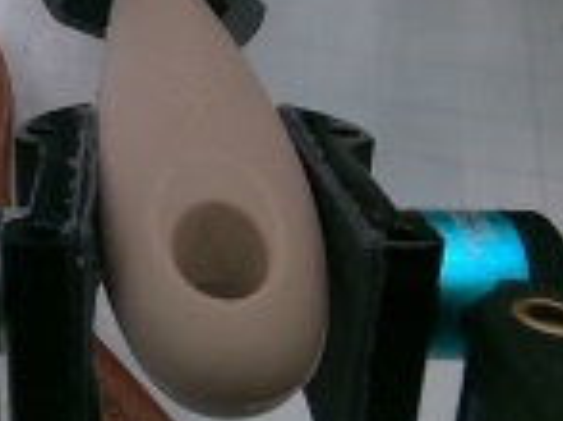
> Any idea how far the spot at pixel [158, 327] is from the spot at pixel [446, 1], in cm?
roughly 25.3 cm
> Camera distance of the spot at pixel [518, 162], in cm?
roughly 27.2 cm
> I'm trying to tell which is farther from the camera, the spot at pixel [158, 327] or the spot at pixel [492, 120].
the spot at pixel [492, 120]
> Which is nearest the camera out of the spot at pixel [469, 177] and the spot at pixel [239, 128]?
the spot at pixel [239, 128]
> If you measured straight from the spot at pixel [247, 155] to the spot at pixel [518, 162] with a ruler, what would you get, in cm?
roughly 19.8 cm
> State how much farther from the camera the spot at pixel [446, 1] is than the spot at pixel [247, 155]. Answer in cm.
roughly 21.6 cm
